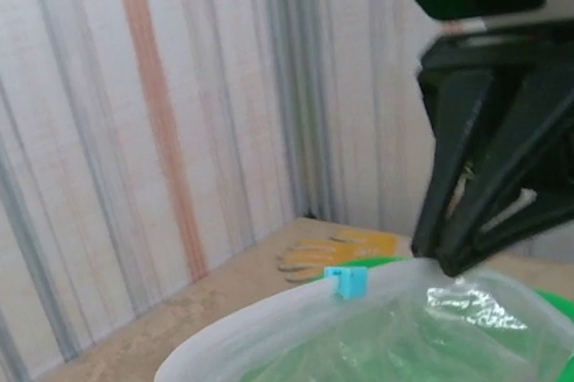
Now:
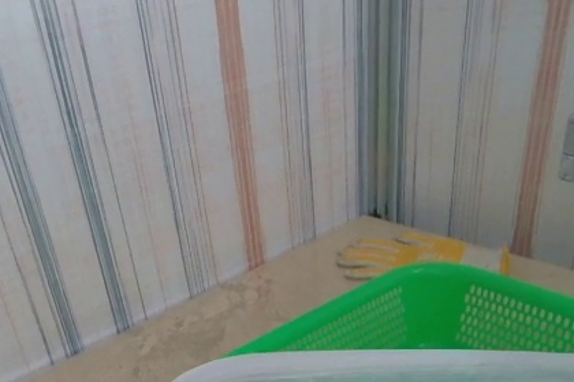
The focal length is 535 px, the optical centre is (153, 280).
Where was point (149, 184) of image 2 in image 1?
[81, 208]
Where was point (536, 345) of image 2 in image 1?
hidden
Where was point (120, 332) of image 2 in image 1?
[68, 361]
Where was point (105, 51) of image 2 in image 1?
[21, 77]
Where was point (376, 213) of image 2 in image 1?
[311, 214]
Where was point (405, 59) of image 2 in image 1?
[320, 63]
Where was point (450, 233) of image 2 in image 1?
[382, 227]
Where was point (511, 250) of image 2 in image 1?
hidden
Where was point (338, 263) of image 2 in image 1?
[279, 268]
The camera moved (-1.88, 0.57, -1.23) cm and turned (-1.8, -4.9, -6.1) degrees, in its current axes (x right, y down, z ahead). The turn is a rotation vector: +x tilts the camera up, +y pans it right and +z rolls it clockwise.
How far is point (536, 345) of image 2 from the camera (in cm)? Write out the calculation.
Match in image 1: hidden, so can't triangulate
Depth ≈ 53.6 cm
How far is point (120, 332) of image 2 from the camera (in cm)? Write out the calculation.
Match in image 1: (68, 361)
Lens distortion: small
With the camera's turn undone = (68, 361) rotated by (1.8, 4.9, 6.1) degrees = (107, 336)
Disparity in x = 107 − 120 = -13 px
Pixels from centre = 107 − 153 = -46 px
Depth = (focal length × move right − pixels from centre × move ahead) ÷ disparity = (535 × (-1.88) − (-46) × (-1.23)) ÷ (-13) = (-1005.8 − 56.58) ÷ (-13) = -1062.38 ÷ (-13) = 81.7 cm
